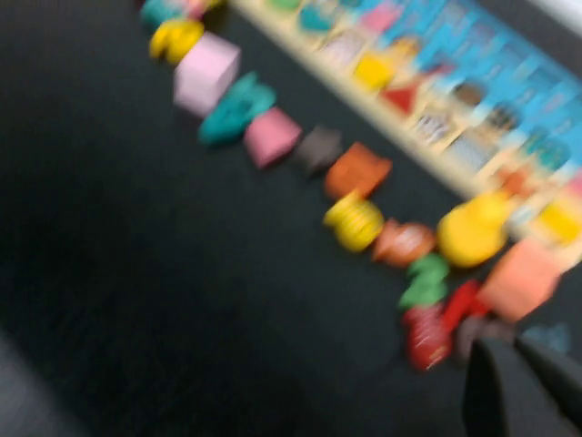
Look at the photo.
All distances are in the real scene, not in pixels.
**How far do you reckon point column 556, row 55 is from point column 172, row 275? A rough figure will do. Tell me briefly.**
About 17 inches.

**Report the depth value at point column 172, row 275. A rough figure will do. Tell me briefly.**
Its depth is about 15 inches.

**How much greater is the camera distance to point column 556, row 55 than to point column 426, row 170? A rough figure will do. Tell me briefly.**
3 inches.

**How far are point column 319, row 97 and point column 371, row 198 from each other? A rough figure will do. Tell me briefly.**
About 4 inches, straight-line.

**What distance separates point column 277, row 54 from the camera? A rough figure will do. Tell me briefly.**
It's about 19 inches away.

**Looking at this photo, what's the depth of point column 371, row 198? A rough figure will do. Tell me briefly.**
That's 17 inches.

